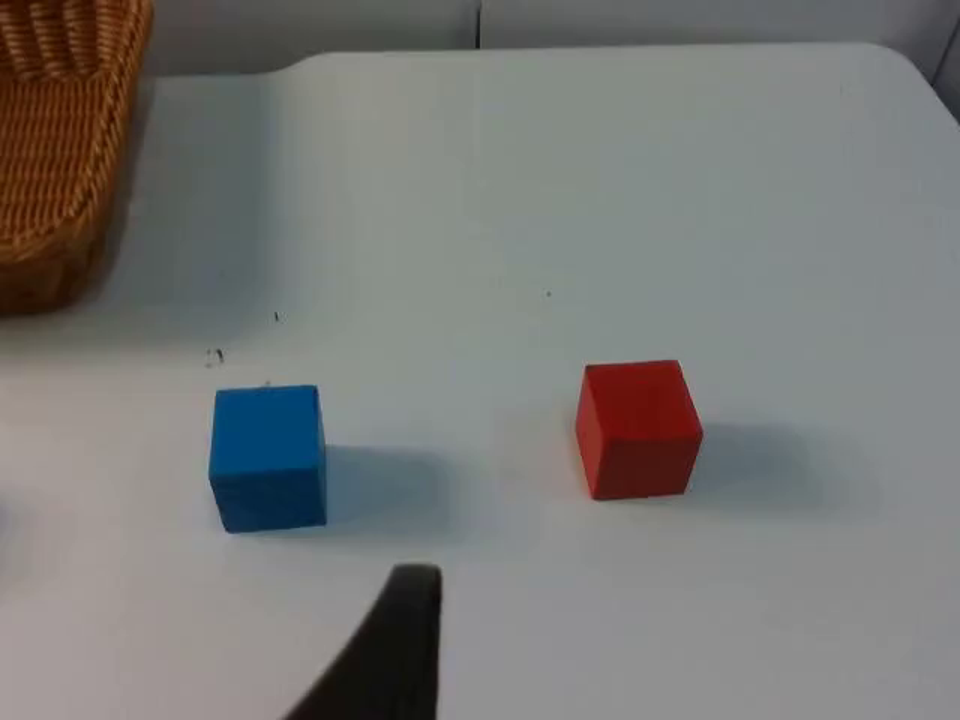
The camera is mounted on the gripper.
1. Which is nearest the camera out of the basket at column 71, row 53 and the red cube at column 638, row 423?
red cube
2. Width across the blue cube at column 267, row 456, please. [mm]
51
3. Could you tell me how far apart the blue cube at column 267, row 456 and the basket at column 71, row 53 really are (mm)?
437
